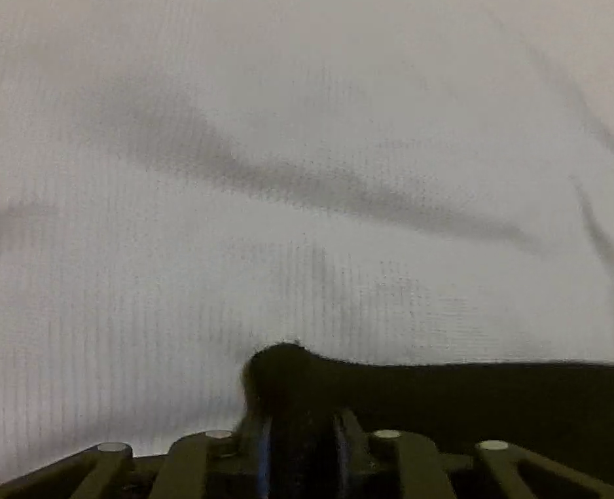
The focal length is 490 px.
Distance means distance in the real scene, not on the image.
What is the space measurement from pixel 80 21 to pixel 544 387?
245 mm

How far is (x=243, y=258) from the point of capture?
176 millimetres

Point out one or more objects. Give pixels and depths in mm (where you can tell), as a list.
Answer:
- folded black garment [573, 407]
- white duvet [245, 139]: 196 mm

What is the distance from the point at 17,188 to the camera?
14.8 cm

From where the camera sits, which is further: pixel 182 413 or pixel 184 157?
pixel 184 157

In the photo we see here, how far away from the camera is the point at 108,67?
18.0cm

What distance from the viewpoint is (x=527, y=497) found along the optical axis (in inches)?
2.67

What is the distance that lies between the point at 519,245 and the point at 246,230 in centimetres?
14.4

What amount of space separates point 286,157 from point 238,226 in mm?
40

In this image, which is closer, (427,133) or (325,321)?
(325,321)

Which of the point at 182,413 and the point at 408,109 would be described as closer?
the point at 182,413

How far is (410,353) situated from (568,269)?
0.13 m

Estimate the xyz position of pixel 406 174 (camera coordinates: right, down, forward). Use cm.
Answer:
(4.7, -3.6, 22.6)

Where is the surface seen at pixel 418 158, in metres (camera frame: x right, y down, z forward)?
(0.054, -0.045, 0.234)

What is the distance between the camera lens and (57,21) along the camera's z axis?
0.579ft

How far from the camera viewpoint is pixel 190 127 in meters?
0.19

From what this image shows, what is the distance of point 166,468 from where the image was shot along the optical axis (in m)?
0.08

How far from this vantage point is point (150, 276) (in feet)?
0.52
